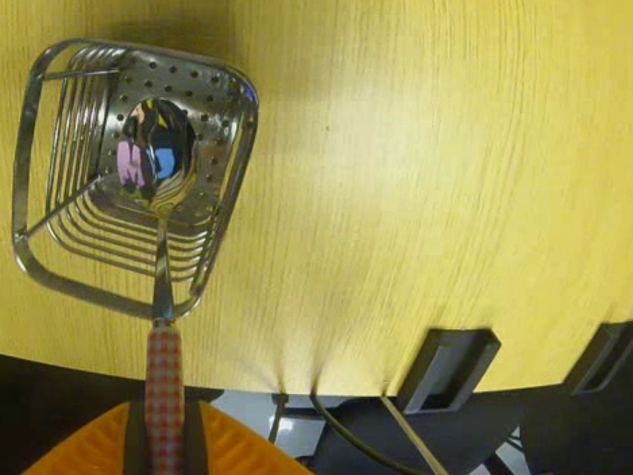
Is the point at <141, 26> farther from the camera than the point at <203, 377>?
No
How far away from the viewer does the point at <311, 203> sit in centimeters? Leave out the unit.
24
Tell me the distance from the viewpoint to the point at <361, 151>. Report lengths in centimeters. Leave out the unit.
23
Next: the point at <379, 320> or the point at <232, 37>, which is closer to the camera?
point at <232, 37>
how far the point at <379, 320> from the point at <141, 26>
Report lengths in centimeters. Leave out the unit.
24
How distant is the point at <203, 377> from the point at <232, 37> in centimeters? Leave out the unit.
26
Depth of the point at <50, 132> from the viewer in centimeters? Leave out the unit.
21
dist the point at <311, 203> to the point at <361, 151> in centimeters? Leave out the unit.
4
